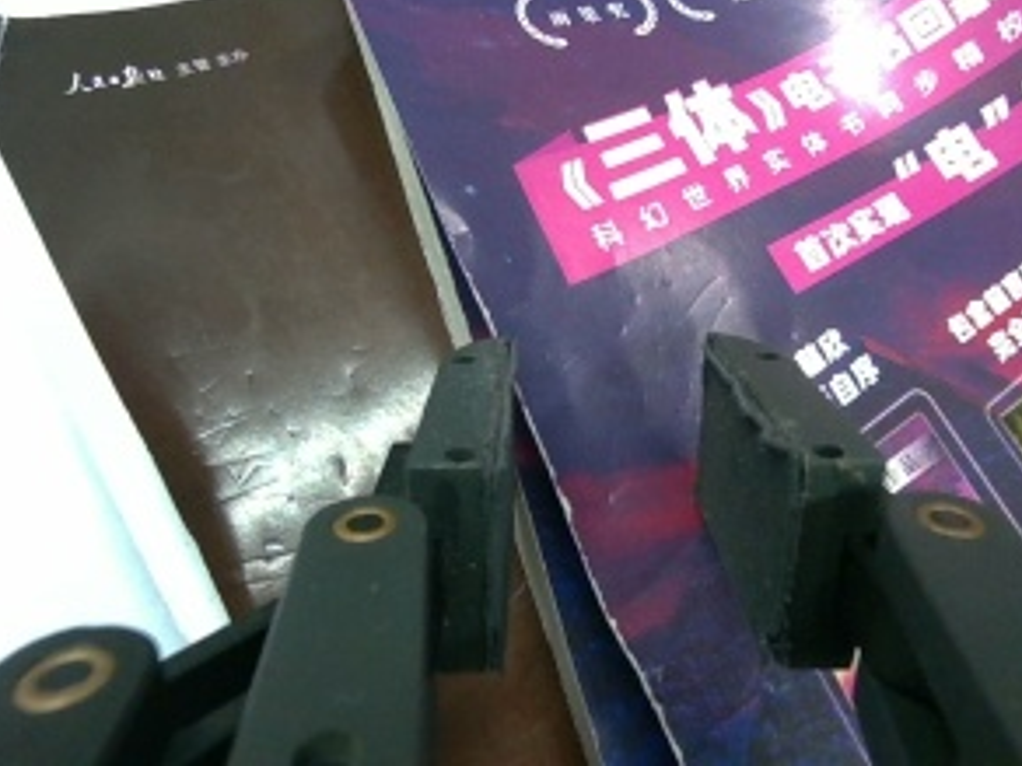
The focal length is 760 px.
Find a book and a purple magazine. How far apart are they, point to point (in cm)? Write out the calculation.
Book: at (180, 113), depth ≈ 13.9 cm
Purple magazine: at (897, 148), depth ≈ 15.6 cm
Gap across the image ≈ 14.0 cm
Depth gap = 15.6 - 13.9 = 1.7 cm
Total distance = √(gap across the image² + depth gap²) = √(14.0² + 1.7²) = 14.1 cm
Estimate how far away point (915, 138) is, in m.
0.157
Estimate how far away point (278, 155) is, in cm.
13.9
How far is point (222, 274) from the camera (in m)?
0.126
